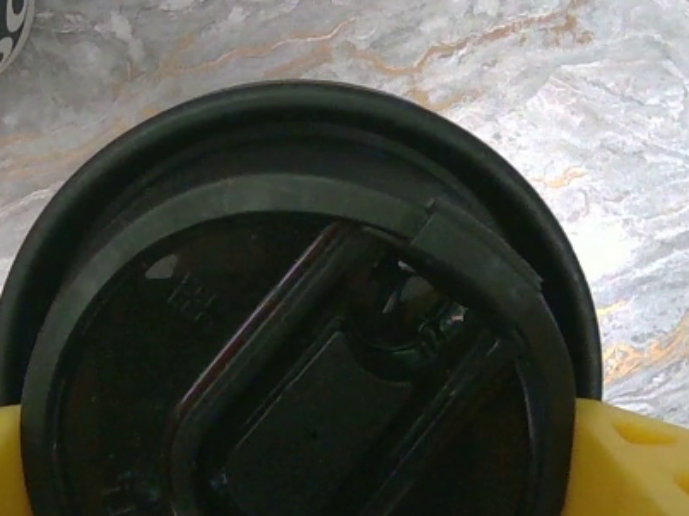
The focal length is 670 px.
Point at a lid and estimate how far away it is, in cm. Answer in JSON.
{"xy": [298, 388], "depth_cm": 8.2}
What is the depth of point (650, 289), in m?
0.221
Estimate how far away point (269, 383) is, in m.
0.083
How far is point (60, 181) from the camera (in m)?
0.215
